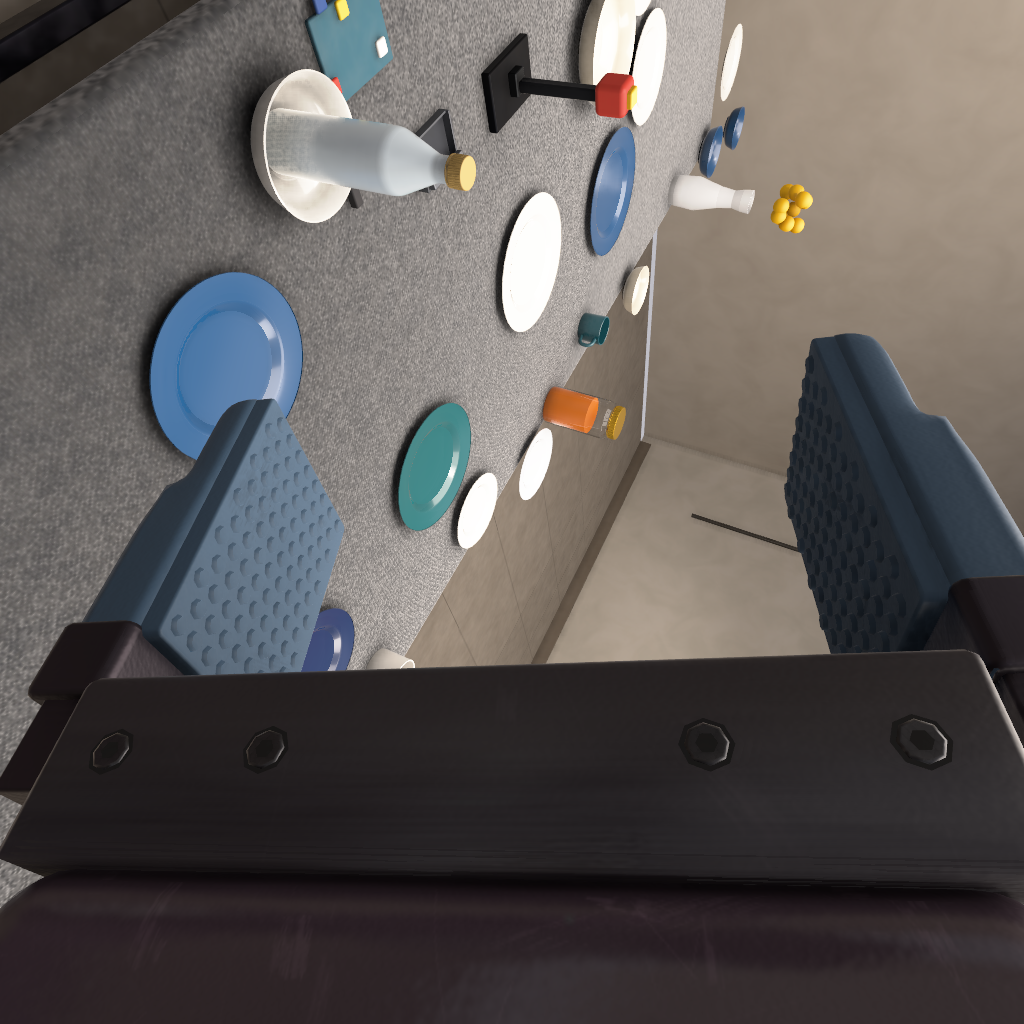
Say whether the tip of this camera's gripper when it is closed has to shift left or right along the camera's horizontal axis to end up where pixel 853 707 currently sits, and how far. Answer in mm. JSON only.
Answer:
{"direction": "right", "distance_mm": 25}

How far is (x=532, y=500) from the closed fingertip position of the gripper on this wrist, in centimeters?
443.8

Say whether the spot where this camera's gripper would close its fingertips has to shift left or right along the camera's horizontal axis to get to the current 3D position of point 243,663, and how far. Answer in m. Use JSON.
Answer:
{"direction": "left", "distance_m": 0.049}

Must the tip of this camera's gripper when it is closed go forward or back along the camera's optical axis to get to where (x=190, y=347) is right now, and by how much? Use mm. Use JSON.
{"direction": "forward", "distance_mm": 645}

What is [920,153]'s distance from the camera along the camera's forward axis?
3.968m

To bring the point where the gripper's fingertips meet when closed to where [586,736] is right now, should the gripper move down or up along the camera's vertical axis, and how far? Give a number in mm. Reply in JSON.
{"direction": "down", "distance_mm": 34}

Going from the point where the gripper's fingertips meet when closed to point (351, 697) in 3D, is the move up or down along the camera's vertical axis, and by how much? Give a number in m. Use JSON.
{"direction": "down", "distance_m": 0.032}

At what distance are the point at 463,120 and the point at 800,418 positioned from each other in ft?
3.934

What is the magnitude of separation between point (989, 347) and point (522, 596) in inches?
149.15

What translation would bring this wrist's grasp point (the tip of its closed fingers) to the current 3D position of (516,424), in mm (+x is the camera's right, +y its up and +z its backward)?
(7, 220, -1638)

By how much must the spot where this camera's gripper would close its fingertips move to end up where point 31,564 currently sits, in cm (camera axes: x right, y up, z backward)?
(-50.5, -6.7, -56.2)

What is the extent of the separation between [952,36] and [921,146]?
0.572 metres

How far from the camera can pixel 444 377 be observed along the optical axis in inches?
52.87

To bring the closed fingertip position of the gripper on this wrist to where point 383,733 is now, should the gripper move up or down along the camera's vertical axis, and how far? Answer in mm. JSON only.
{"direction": "down", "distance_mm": 35}

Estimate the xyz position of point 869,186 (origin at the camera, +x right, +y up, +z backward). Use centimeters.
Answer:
(227.7, 207.3, -424.0)

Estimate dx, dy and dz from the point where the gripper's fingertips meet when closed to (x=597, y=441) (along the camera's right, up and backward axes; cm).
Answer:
(71.4, 58.1, -547.4)

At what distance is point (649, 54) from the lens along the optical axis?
176.0cm

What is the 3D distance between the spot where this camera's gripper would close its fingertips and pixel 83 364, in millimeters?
712

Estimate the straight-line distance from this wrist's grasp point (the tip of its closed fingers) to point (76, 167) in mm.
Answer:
696

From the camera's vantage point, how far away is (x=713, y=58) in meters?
2.316
